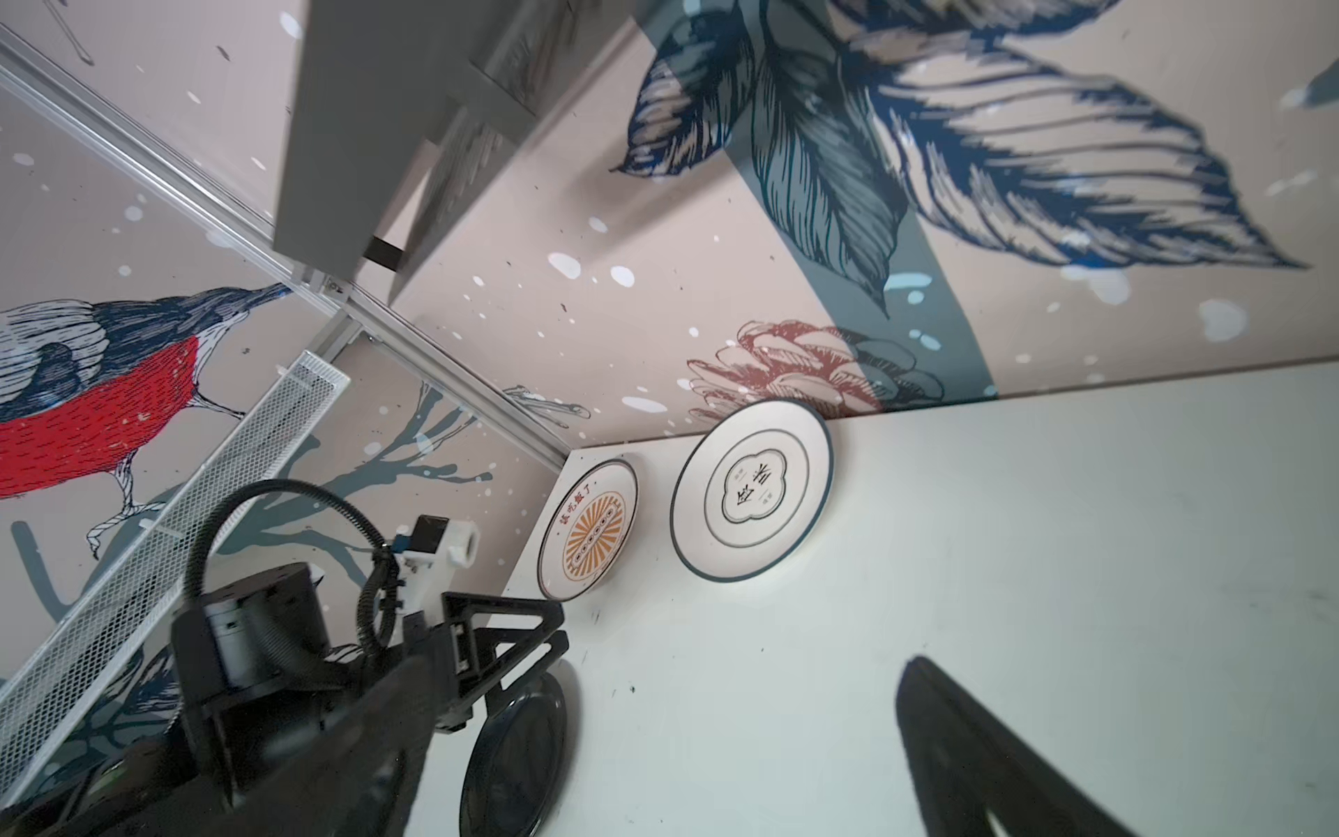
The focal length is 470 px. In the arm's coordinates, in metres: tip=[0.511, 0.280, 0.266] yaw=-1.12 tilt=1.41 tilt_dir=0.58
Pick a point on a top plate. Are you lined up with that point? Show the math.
Top plate: at (755, 480)
Where the gripper would land, going straight down: below the picture
Offset right in the picture ≈ -0.083 m
Offset up in the picture ≈ 0.277 m
Picture right, in the arm's axes = (cos(yaw), sin(yaw)) = (cos(-1.12), sin(-1.12)) = (0.436, -0.900)
Picture up, in the arm's axes = (-sin(yaw), cos(yaw)) = (0.900, 0.436)
Move = offset right * picture right + offset up * picture up = -0.083 * (0.436, -0.900) + 0.277 * (0.900, 0.436) = (0.213, 0.195) m
Target = tip + move = (0.511, 0.280) + (0.213, 0.195) = (0.724, 0.475) m
Length of the move = sqrt(0.213^2 + 0.195^2) = 0.289 m
Lined up (within 0.02 m)? 0.289 >= 0.02, so no
